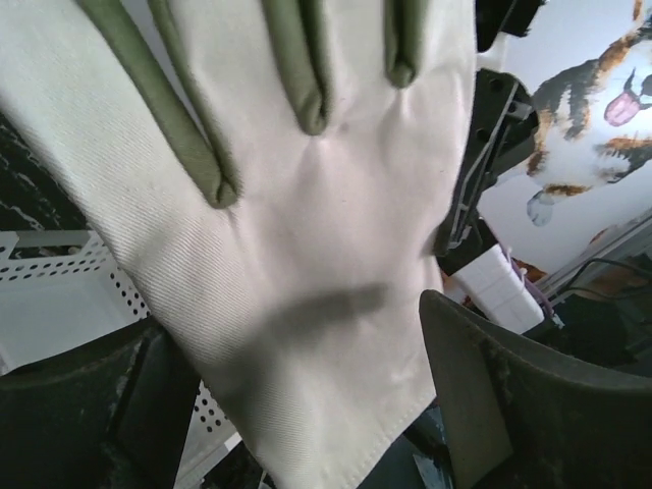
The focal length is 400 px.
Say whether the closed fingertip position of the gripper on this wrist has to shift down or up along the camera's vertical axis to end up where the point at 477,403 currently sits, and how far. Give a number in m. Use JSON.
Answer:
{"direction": "down", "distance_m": 0.020}

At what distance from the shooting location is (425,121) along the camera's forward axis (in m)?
0.137

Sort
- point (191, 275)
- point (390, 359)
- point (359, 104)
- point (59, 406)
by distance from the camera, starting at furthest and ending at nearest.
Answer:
point (390, 359)
point (359, 104)
point (191, 275)
point (59, 406)

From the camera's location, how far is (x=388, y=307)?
15.8 centimetres

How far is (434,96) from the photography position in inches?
5.32

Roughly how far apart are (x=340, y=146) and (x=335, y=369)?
7.9cm

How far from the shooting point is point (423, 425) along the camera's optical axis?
3.135 feet

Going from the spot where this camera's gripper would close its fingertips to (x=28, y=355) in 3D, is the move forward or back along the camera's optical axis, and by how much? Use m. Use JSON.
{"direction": "forward", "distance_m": 0.254}

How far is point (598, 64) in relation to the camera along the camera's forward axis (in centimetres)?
61.3

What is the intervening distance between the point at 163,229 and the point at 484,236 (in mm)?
331

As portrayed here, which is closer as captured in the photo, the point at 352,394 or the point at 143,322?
the point at 143,322

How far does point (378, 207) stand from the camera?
0.458 ft

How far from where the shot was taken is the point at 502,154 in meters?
0.316

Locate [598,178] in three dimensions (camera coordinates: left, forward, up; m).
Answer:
(-0.474, 0.667, 0.117)

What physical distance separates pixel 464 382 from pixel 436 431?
0.997 metres

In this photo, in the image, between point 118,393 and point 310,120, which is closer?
point 118,393

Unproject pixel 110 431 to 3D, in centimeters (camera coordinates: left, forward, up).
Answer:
(4.1, 7.9, -3.6)

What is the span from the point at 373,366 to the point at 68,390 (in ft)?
0.384

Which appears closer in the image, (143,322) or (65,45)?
(65,45)

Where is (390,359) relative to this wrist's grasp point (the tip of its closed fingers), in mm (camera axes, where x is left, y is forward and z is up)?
(-31, 18, -28)

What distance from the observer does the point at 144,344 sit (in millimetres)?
93

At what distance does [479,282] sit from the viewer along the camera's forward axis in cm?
40.6

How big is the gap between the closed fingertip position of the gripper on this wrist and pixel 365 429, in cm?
6.2

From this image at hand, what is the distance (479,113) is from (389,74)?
11.4 cm

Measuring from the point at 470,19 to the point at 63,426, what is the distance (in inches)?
6.15

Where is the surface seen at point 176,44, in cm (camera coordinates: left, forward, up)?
(3.1, 8.7, 4.5)

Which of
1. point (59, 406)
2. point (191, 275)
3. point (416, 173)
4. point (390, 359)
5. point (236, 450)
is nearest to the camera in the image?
point (59, 406)
